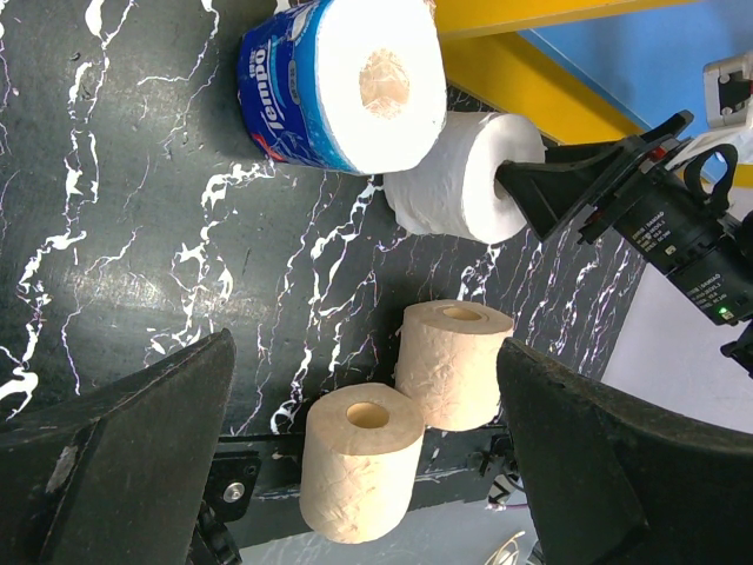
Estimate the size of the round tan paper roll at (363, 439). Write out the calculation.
Real size ≈ 14.8 cm
Edges: (354, 543), (369, 383)
Size in pixels = √((369 - 354)² + (543 - 383)²) = 161 px
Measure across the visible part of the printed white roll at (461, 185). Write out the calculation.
Real size ≈ 9.9 cm
Edges: (455, 234), (471, 113)
Size in pixels = √((471 - 455)² + (234 - 113)²) = 122 px
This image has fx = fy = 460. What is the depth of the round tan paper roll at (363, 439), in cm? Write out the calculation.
Distance = focal length · real size / size in pixels = 460 · 14.8 / 161 = 42.3 cm
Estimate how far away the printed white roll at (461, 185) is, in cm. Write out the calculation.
Distance = focal length · real size / size in pixels = 460 · 9.9 / 122 = 37.3 cm
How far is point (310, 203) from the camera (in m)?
0.396
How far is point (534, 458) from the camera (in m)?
0.114
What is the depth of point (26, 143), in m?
0.268
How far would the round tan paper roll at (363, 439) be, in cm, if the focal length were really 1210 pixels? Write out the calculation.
Distance = focal length · real size / size in pixels = 1210 · 14.8 / 161 = 111.2 cm
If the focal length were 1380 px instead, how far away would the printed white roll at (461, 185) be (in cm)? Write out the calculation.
Distance = focal length · real size / size in pixels = 1380 · 9.9 / 122 = 112.0 cm
